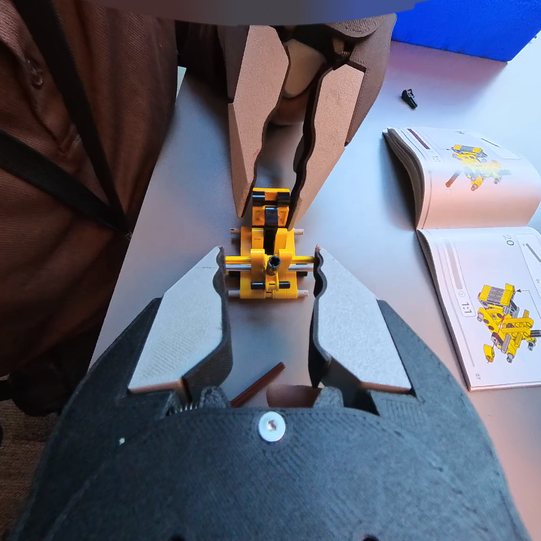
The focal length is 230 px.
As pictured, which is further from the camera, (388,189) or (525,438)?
(388,189)

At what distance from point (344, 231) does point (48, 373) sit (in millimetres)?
338

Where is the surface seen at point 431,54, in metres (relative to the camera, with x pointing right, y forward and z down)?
(0.205, 0.288, -0.275)

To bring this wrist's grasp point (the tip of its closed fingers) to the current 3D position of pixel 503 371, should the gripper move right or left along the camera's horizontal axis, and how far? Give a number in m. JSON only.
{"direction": "right", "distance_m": 0.156}

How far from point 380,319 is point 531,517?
0.164 m

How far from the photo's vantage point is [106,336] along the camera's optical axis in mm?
148

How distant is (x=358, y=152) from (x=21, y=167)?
0.247m

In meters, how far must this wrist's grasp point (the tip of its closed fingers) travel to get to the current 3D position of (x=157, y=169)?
0.132

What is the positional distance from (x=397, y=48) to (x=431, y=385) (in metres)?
0.405

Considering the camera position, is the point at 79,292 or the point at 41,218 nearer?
the point at 41,218

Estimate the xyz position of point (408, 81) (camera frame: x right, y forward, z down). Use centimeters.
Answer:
(16.1, 26.6, -22.2)

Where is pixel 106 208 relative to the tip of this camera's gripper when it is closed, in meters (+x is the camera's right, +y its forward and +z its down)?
(-0.121, 0.016, -0.032)

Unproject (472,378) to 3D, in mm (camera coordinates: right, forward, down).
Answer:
(132, 148, 71)

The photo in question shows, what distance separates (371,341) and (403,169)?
206 mm

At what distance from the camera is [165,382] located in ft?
0.203

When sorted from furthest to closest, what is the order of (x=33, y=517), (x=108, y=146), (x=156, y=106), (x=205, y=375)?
(x=156, y=106) > (x=108, y=146) > (x=205, y=375) > (x=33, y=517)

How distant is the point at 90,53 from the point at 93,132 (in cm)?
4.6

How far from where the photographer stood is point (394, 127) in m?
0.236

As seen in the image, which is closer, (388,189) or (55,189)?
(55,189)

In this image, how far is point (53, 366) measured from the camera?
245 mm

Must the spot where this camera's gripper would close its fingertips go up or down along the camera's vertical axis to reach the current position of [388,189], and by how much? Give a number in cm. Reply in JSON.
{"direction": "up", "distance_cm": 5.9}

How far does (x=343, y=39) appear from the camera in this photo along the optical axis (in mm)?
127

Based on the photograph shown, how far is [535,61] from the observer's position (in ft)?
0.970

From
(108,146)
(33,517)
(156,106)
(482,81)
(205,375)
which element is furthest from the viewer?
(482,81)

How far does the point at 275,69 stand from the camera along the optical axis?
0.412 ft

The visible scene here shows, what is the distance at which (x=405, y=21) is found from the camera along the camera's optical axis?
27.3cm

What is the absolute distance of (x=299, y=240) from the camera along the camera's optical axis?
7.16 inches
